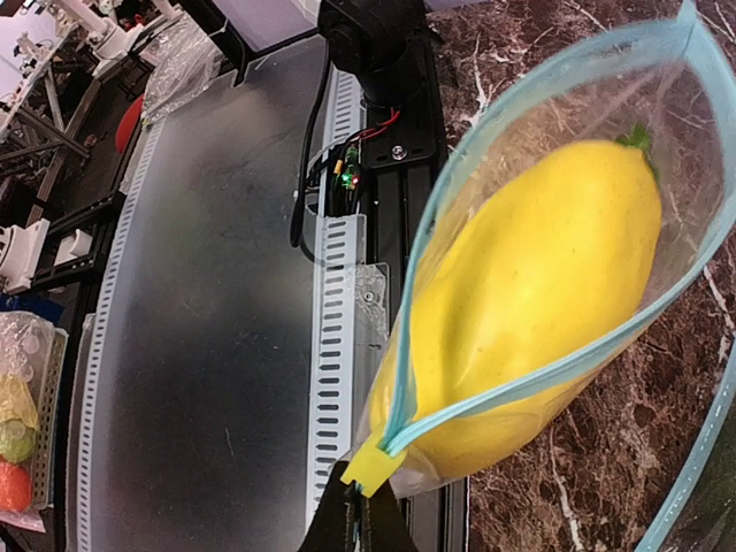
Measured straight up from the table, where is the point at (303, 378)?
0.0 inches
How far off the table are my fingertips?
7.5 inches
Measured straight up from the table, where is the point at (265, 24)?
1.6 inches
